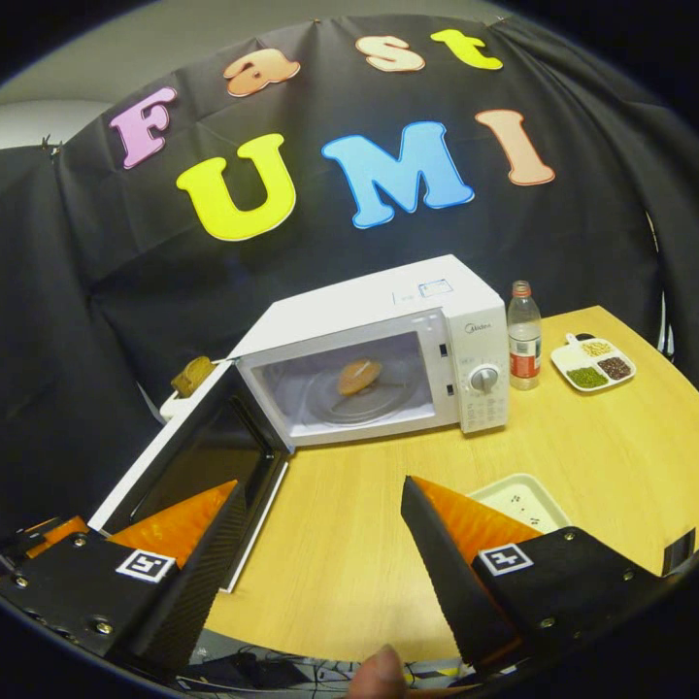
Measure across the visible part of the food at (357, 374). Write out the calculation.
Physical size ≈ 10.0 cm
Edge pixels: (338, 388), (377, 362)
Size in pixels = sqrt((377 - 338)^2 + (388 - 362)^2) = 47 px
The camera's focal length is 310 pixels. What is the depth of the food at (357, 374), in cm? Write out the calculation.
Distance = focal length * physical size / size in pixels = 310 * 10.0 / 47 = 66.0 cm
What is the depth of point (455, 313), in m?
0.35
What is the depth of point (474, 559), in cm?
6.8
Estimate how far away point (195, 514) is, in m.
0.11
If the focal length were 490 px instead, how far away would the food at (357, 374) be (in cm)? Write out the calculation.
Distance = focal length * physical size / size in pixels = 490 * 10.0 / 47 = 104.3 cm
